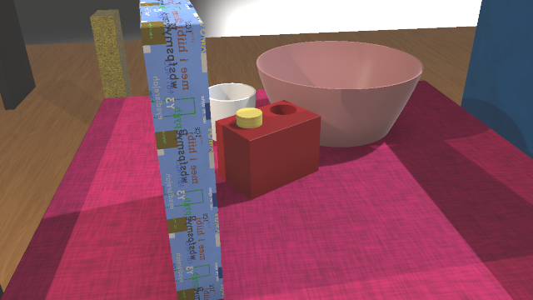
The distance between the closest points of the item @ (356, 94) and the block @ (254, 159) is 1 cm.
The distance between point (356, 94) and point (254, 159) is 17 cm.
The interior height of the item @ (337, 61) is 10 cm.
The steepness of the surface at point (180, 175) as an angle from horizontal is 90°.
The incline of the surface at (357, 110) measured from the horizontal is 71°.
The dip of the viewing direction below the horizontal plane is 27°.
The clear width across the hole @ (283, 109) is 4 cm.
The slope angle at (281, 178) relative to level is 90°.
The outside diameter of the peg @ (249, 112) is 3 cm.
